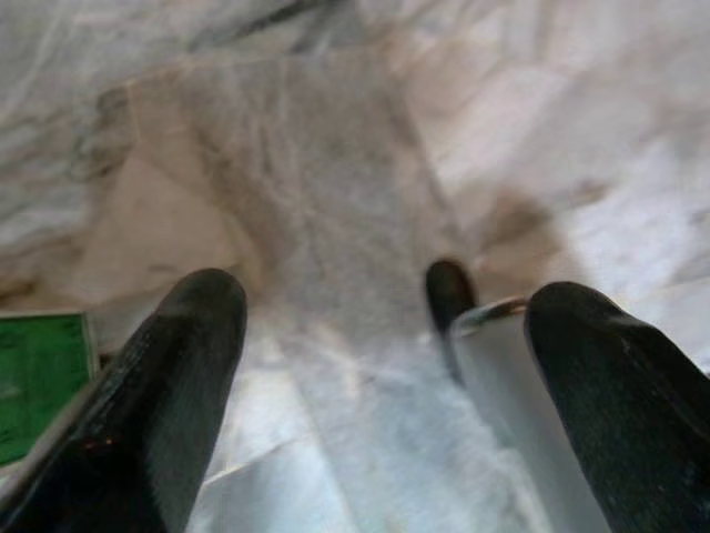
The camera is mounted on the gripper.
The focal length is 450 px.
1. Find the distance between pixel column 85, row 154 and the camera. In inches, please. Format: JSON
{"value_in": 28.1}
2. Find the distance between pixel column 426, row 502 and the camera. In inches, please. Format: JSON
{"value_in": 25.2}
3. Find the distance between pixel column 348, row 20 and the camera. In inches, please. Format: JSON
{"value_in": 26.0}
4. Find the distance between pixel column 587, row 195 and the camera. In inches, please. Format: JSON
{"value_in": 24.8}
